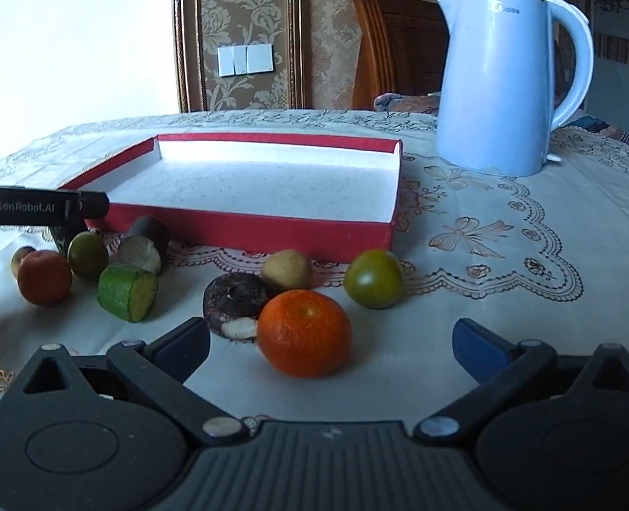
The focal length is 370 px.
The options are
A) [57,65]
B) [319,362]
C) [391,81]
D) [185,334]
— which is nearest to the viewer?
[185,334]

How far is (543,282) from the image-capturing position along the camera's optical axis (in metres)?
0.22

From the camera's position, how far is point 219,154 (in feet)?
1.44

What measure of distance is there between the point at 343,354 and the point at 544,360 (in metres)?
0.10

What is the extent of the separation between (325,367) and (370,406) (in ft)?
0.09

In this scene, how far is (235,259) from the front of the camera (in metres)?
0.26

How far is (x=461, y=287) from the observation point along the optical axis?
0.22 m

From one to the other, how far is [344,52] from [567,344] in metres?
1.31

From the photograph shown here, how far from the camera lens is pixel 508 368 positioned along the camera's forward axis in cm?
7.3

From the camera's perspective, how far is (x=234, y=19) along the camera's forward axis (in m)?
0.92

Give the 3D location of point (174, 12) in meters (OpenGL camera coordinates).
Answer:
(-0.399, 0.664, -0.816)

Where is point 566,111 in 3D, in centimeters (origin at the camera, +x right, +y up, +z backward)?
(32.1, 18.0, -36.7)

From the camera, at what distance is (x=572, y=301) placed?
0.660 feet

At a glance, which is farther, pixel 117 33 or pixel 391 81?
pixel 391 81

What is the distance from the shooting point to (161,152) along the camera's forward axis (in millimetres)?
454

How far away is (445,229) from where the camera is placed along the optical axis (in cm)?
28.8

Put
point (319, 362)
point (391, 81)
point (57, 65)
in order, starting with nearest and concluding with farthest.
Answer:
1. point (319, 362)
2. point (57, 65)
3. point (391, 81)

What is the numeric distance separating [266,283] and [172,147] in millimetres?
328

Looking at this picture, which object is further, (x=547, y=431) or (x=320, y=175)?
(x=320, y=175)

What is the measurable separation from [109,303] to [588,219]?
0.41m

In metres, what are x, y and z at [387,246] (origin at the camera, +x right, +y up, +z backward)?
(0.047, 0.005, -0.237)

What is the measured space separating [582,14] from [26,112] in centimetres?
128.0

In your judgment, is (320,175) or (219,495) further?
(320,175)
